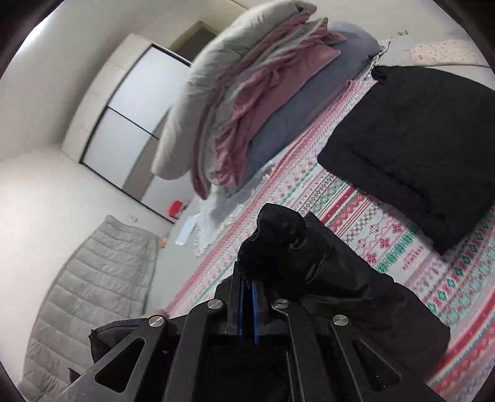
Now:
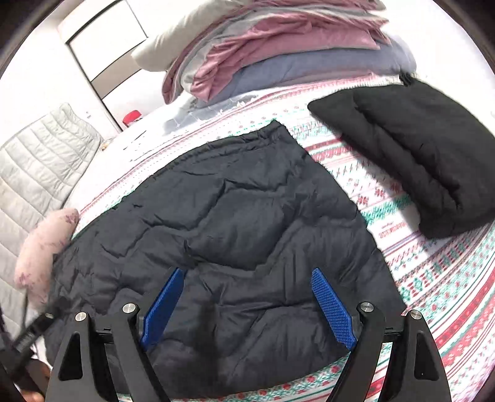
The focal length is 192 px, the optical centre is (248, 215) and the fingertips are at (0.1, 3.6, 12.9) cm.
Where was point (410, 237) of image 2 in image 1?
[428, 257]
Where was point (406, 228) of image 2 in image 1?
[424, 249]
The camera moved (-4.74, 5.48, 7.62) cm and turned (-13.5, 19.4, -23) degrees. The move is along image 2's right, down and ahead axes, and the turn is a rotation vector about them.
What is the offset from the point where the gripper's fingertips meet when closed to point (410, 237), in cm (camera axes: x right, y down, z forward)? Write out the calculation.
Match in image 1: (428, 257)
Lens distortion: significant, but it mostly cancels in the depth
Without the rotation = (428, 257) rotated by (13.5, -19.4, 23) degrees = (314, 249)
Shift in x = 314 - 410 = -96 px
Pixels from centre = 314 - 248 = 66 px
Depth = (focal length * move right - pixels from centre * move ahead) / shift = (192 * (-4.74) - 66 * 7.62) / (-96) = (-910.08 - 502.92) / (-96) = -1413 / (-96) = 14.7 cm
Right of the camera ~ 16.9 cm
Down from the camera ~ 2.3 cm
From the fingertips = (right, down, depth) - fingertips = (16.9, 2.3, 14.7) - (0.1, 3.6, 12.9) = (16.8, -1.3, 1.8) cm
Would the fingertips close on that exact spot? no
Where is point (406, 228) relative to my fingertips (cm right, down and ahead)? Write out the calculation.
Match in image 1: (424, 249)
Lens distortion: significant, but it mostly cancels in the depth
Without the rotation = (424, 249) rotated by (13.5, -19.4, 23) degrees = (315, 242)
Shift in x = 315 - 406 = -91 px
Pixels from centre = 315 - 248 = 67 px
Depth = (focal length * move right - pixels from centre * move ahead) / shift = (192 * (-4.74) - 67 * 7.62) / (-91) = (-910.08 - 510.54) / (-91) = -1420.62 / (-91) = 15.6 cm
Right of the camera ~ 17.2 cm
Down from the camera ~ 1.4 cm
From the fingertips = (right, down, depth) - fingertips = (17.2, 1.4, 15.6) - (0.1, 3.6, 12.9) = (17.1, -2.2, 2.7) cm
Would the fingertips close on that exact spot? no
